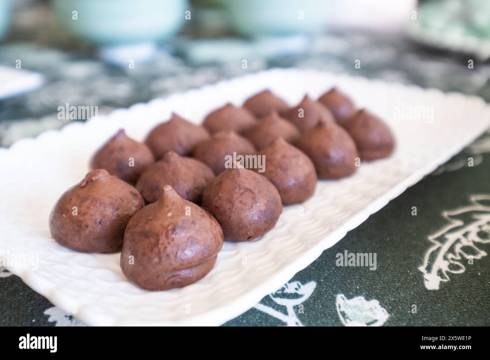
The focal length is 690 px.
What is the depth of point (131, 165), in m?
0.325
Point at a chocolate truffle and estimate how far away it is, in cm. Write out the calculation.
Position in the image: (170, 244)
Endpoints: (125, 275), (210, 215)
Apparent size = √((210 - 125)² + (275 - 215)²) = 104 px
True size ≈ 3.8 cm
Distance from the camera = focal length · true size / apparent size = 690 · 3.8 / 104 = 25.2 cm
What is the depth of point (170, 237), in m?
0.251
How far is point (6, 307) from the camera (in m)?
0.255
